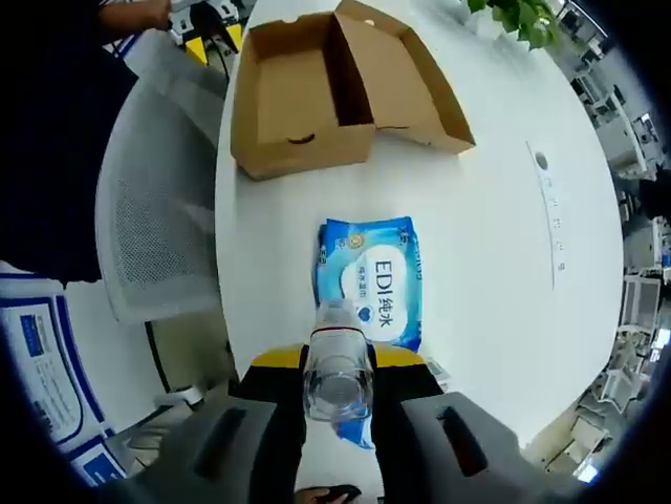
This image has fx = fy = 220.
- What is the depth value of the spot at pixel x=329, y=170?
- The camera is 28.4 centimetres from the spot at pixel x=329, y=170.
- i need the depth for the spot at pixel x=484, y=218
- The camera is 27.1 centimetres from the spot at pixel x=484, y=218.
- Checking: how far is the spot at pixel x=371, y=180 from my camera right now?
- About 28.1 centimetres from the camera.
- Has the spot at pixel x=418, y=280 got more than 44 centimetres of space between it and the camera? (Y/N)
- N
